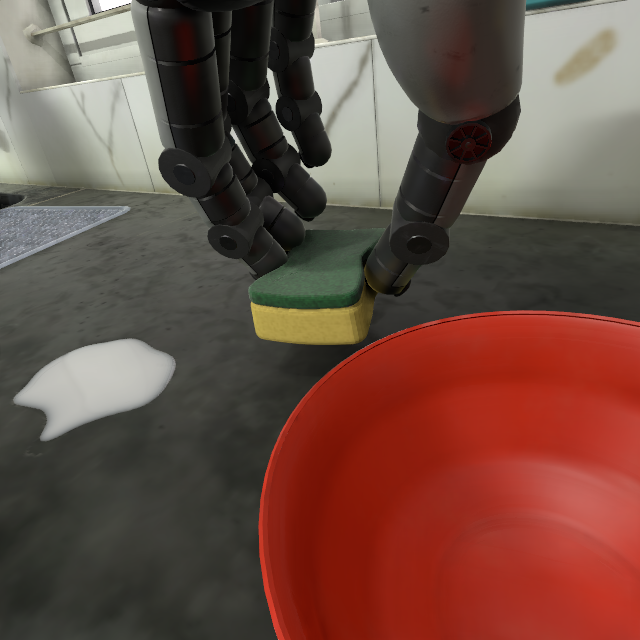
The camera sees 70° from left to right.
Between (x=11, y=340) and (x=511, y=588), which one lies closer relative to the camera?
(x=511, y=588)

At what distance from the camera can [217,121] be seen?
20.7 cm

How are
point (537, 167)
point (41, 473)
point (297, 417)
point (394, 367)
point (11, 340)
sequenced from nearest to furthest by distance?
point (297, 417) < point (394, 367) < point (41, 473) < point (11, 340) < point (537, 167)

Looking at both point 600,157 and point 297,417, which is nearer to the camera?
point 297,417

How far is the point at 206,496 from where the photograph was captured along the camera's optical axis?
0.21 meters

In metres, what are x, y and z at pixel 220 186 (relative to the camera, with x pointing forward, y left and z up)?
(0.228, 0.050, 0.067)

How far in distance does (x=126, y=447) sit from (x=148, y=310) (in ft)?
0.55

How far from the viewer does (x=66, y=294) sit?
17.46 inches

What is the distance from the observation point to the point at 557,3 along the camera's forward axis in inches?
14.78

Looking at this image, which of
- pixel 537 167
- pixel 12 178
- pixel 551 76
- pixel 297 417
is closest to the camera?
pixel 297 417

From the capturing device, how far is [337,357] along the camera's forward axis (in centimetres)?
29.5

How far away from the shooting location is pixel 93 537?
0.20 metres

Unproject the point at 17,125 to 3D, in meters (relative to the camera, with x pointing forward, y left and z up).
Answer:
(0.939, 0.627, 0.403)

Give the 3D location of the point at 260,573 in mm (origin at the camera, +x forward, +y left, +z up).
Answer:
(176, 23, -99)

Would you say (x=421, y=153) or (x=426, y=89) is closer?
(x=426, y=89)

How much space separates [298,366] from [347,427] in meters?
0.12

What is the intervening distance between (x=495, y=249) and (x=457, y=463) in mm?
274

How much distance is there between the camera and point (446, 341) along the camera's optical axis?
18.7 cm

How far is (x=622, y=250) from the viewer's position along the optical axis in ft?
1.25

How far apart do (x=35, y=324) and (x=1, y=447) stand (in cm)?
16.5

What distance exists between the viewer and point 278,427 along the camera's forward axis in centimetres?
24.5

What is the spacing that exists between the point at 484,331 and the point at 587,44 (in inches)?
13.45

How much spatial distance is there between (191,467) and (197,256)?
0.31 meters
